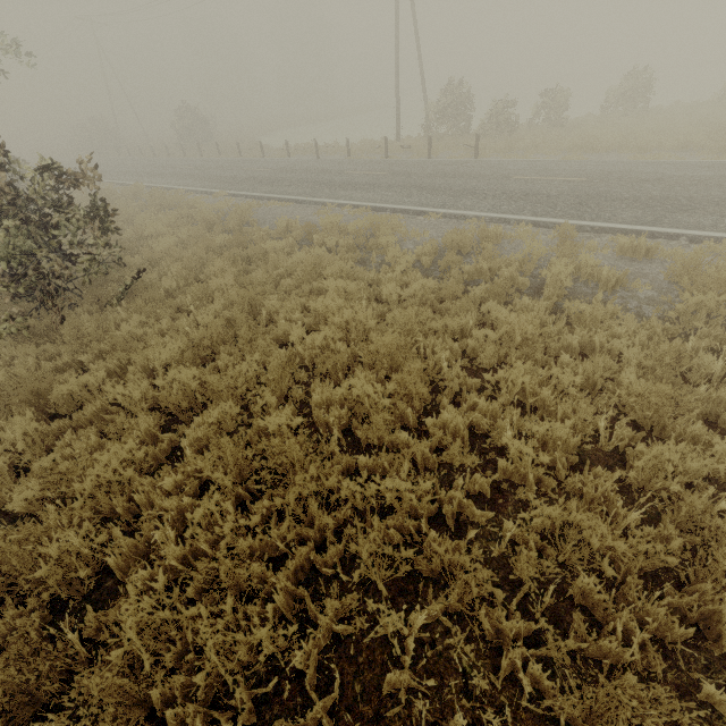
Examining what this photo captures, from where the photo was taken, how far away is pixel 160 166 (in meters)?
25.2

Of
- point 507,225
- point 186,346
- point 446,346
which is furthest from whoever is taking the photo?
point 507,225

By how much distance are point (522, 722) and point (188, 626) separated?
100 inches

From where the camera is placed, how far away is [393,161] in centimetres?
1742

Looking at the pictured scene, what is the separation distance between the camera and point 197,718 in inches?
96.8

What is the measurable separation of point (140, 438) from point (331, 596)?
3100 millimetres

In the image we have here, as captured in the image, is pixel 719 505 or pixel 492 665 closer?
pixel 492 665

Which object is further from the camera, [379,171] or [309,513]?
[379,171]

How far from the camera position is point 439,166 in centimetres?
1518

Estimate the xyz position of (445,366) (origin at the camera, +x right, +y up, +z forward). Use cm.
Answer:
(104, -5, 459)

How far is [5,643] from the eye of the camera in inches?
115

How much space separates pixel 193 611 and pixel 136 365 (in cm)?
425

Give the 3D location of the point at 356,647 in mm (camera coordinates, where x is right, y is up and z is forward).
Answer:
(-50, -2263, 2891)

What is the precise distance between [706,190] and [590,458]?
9732mm

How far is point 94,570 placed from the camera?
3.57 meters

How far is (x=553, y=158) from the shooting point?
15312mm

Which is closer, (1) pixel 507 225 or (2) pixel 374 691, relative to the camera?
(2) pixel 374 691

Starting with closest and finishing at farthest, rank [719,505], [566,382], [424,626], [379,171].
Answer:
[424,626], [719,505], [566,382], [379,171]

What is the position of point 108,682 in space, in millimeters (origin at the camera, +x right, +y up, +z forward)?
(-1680, -2106, 2395)

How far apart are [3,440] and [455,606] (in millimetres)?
6036

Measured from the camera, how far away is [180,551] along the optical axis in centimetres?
342

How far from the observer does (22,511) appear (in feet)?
13.0
